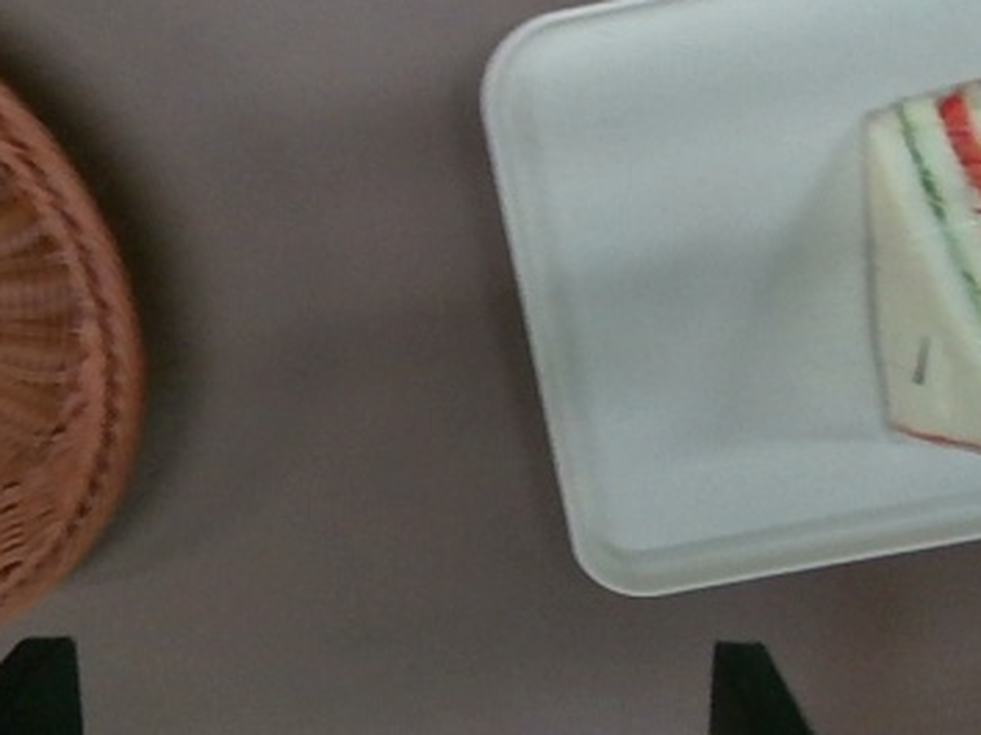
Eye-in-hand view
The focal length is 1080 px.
From the current fingertip position, the tray seen at [699, 270] is reached by moving 10.4 centimetres right, 2.1 centimetres up and 29.4 centimetres forward.
